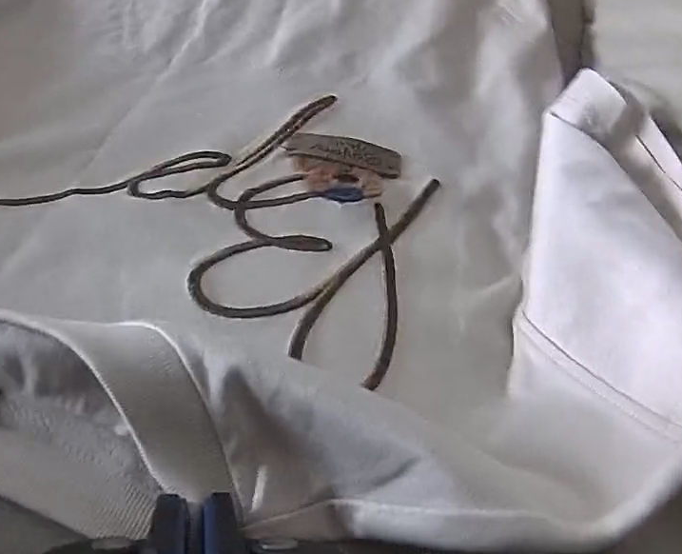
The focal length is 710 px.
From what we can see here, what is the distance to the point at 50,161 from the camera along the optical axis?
283 mm

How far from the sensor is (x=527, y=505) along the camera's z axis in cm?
15.6

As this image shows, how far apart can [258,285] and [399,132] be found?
0.127 meters

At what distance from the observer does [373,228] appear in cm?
27.4

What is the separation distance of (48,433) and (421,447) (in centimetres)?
9.9

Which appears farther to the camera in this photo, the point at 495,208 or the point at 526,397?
the point at 495,208

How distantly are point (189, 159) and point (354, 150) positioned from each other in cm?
7.2

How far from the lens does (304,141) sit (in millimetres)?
313

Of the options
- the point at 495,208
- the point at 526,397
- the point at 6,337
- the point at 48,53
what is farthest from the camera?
the point at 48,53

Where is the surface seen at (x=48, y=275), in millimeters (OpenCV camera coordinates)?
(-100, -2, 231)

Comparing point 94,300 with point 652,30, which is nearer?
point 94,300

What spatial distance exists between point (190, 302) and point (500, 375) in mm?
107

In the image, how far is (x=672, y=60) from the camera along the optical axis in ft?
1.222

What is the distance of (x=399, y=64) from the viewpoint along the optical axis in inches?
15.07

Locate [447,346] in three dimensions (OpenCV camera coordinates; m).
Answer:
(0.036, 0.023, 0.238)

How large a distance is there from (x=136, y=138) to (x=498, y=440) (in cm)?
19.9

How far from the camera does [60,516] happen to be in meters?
0.156

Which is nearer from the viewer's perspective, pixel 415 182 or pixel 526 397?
pixel 526 397

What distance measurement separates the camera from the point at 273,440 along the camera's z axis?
0.521 ft

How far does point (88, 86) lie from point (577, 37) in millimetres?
324

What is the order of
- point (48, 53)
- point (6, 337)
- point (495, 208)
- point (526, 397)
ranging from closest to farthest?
1. point (6, 337)
2. point (526, 397)
3. point (495, 208)
4. point (48, 53)

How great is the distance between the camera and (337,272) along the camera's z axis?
0.831ft

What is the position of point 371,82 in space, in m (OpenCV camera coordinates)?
(0.018, -0.102, 0.364)
